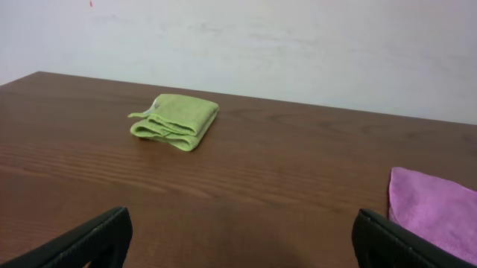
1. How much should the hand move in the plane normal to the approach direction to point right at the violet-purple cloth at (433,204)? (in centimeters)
28.2 centimeters to the right, then 17.4 centimeters down
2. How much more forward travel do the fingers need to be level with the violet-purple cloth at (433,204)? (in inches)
7.9 inches
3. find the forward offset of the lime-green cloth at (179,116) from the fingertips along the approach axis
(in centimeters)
32.1 centimeters
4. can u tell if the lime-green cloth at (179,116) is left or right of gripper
left
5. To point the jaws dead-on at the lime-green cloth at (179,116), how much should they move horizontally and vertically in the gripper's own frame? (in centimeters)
10.6 centimeters to the left, then 8.5 centimeters down
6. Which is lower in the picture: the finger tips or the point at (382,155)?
the finger tips
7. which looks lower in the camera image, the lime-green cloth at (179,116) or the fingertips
the fingertips
